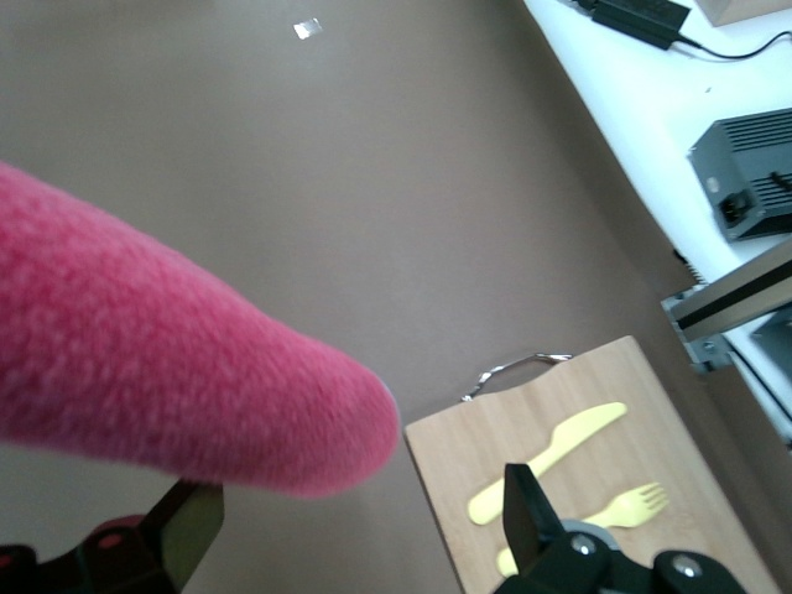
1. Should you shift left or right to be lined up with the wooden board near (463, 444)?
Right
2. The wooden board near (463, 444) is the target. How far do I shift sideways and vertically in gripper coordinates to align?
71 mm right and 101 mm down
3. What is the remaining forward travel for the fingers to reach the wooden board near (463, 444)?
About 255 mm
